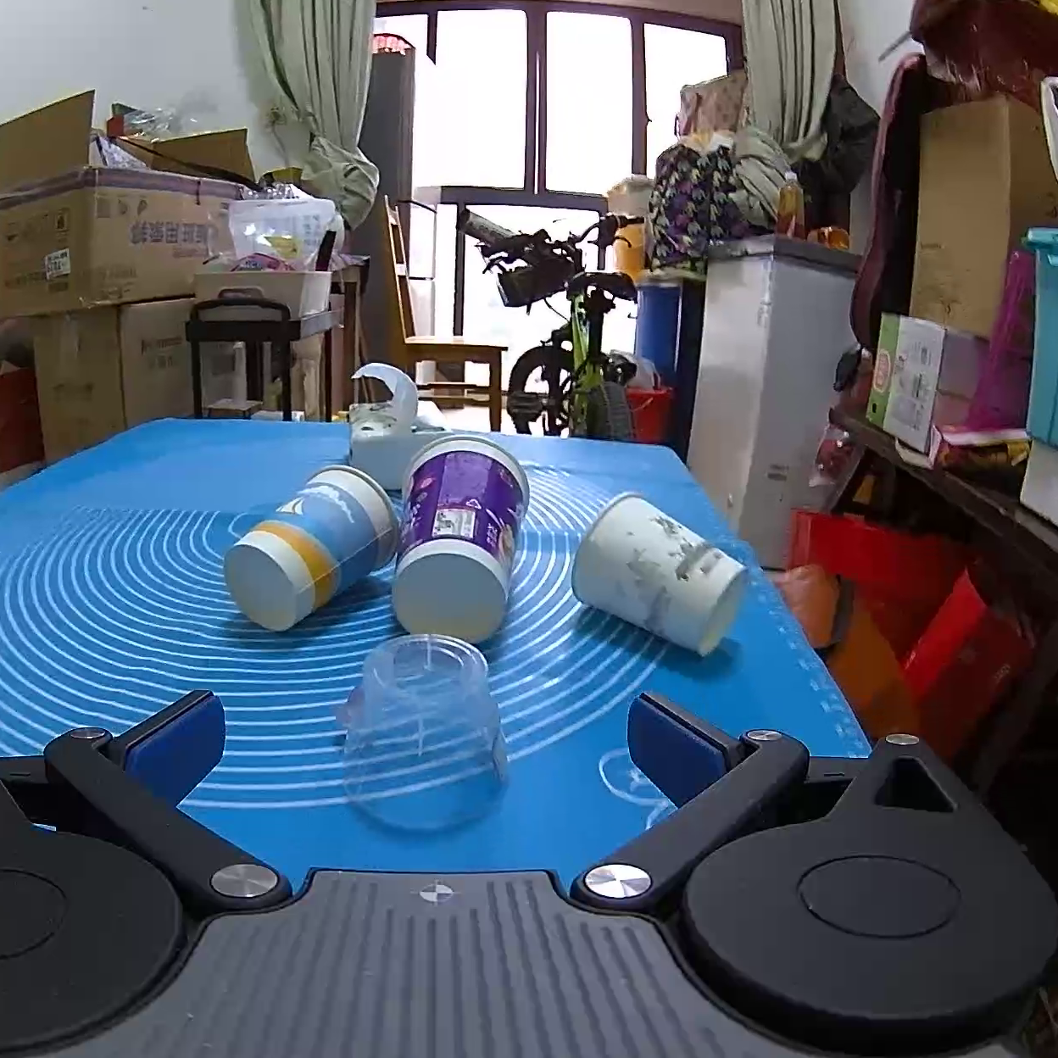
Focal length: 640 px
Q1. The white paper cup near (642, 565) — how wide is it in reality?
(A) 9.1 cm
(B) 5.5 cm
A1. B

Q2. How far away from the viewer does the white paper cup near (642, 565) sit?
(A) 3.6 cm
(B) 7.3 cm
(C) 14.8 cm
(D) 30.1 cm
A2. D

